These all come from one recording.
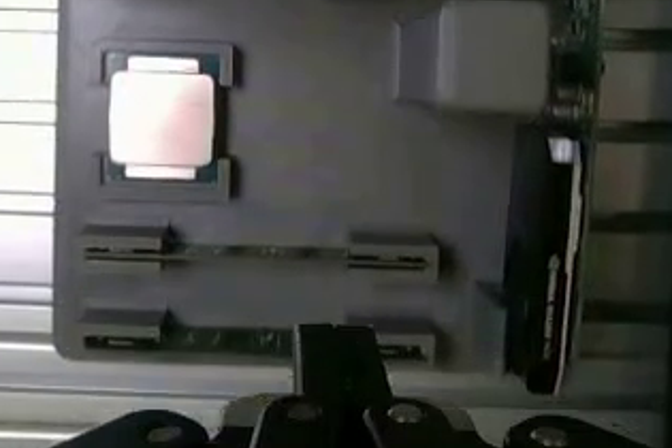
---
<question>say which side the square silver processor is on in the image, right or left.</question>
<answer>Left</answer>
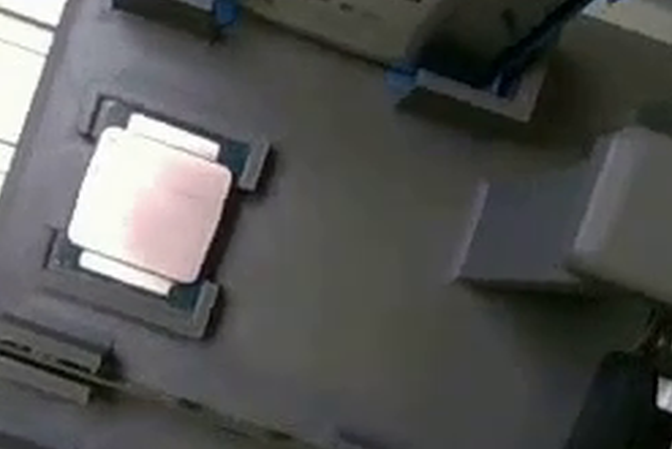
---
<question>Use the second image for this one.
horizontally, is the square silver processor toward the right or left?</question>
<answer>Left</answer>
